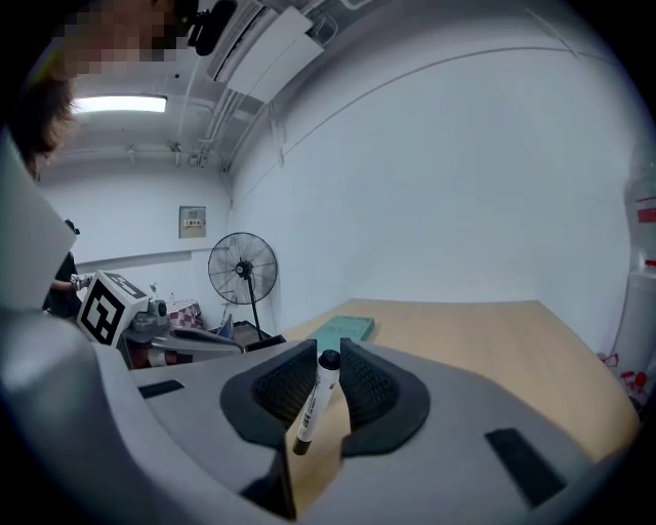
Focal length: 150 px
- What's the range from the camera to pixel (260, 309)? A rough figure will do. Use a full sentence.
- Pixel (260, 309) appears at a camera distance of 1.9 meters.
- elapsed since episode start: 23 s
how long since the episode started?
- It's been 23 seconds since the episode started.
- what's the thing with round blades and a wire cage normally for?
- It's for moving air around to cool a room.
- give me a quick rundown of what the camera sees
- It's a wide fisheye view of a white-walled room with exposed pipes and a lit ceiling light. A grey gripper with black textured pads is over a light wood table, and there's a black fan on a stand near the far wall. Someone is partly visible at the upper left with their face pixelated.
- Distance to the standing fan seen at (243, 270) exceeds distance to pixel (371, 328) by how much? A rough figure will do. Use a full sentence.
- Taking pixel (371, 328) as the reference, the standing fan seen at (243, 270) is farther away by 1.0 meters.
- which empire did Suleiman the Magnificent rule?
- He ruled the Ottoman Empire.
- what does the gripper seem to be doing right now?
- It looks like it's picking up or holding a white marker with a dark cap over the table.
